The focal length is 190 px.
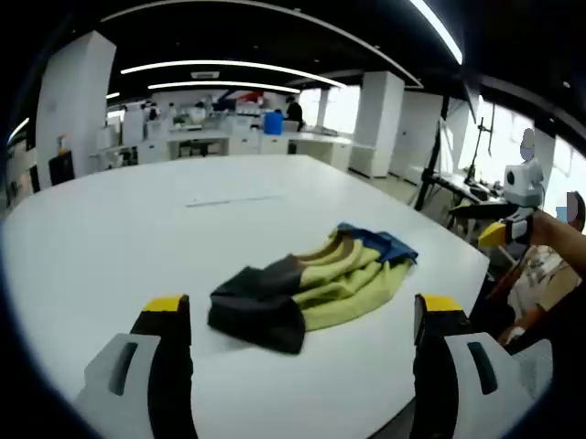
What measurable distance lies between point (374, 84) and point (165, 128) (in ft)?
13.574

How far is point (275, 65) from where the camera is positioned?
13.108 feet

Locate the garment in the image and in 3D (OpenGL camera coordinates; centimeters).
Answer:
[311, 288], at (1.4, -10.0, -25.5)

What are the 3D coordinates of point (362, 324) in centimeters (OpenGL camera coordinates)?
(8.5, -15.1, -23.1)

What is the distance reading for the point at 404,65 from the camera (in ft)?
8.666

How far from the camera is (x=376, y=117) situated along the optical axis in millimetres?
3640

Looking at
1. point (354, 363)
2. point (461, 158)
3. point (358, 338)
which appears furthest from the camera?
point (461, 158)

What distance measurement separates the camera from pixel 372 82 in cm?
343.6

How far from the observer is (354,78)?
13.648 ft

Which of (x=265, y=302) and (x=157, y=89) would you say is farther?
(x=157, y=89)

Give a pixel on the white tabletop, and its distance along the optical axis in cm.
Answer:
(137,238), 30.9 cm

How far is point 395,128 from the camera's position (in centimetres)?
383.2

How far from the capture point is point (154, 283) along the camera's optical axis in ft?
0.767

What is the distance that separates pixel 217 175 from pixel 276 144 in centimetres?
190.7

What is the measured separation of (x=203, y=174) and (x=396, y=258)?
0.724 m

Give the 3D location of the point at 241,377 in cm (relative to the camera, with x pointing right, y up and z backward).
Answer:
(-6.5, -17.4, -14.8)

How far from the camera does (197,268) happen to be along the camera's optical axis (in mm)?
283

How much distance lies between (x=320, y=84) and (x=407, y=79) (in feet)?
9.201
